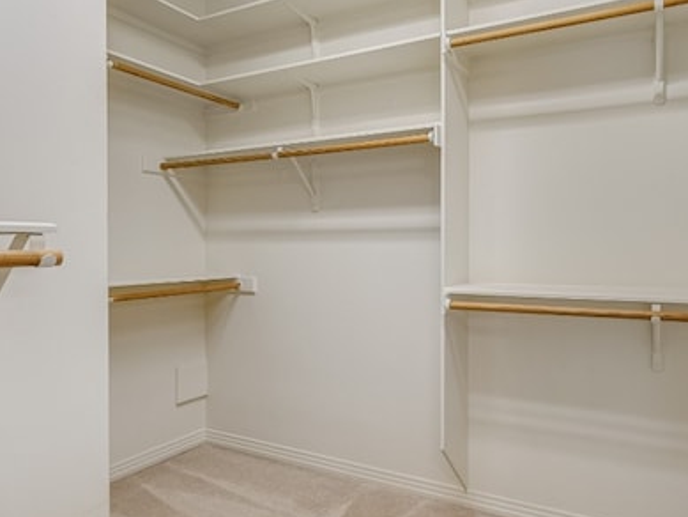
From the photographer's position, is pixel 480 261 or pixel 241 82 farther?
pixel 241 82

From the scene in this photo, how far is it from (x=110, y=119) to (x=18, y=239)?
1.47 m

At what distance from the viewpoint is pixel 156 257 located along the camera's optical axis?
8.98 ft

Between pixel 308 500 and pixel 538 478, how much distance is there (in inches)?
39.2

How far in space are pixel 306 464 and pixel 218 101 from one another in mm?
1920

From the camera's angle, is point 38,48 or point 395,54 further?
point 395,54

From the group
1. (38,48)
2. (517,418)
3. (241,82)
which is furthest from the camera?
(241,82)

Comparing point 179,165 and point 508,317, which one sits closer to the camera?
point 508,317

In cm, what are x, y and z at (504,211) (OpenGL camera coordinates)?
(68, 19, -198)

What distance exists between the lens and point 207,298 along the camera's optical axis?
2978 mm

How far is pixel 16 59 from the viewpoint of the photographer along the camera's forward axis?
1361 millimetres

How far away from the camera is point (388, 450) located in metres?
2.33

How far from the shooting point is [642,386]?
169 cm

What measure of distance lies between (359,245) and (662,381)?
1.40 metres

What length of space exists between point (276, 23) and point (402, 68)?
0.77 m

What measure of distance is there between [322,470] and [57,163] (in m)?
1.80

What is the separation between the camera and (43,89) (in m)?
1.43

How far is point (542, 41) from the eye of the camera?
1832 mm

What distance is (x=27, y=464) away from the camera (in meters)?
1.41

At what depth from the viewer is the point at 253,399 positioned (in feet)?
9.19

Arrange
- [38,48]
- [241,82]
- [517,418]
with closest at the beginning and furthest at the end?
[38,48]
[517,418]
[241,82]

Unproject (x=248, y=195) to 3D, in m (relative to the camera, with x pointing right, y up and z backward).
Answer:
(-0.49, 0.34, -2.80)

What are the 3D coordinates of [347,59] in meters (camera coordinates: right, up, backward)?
(0.03, 0.85, -2.13)
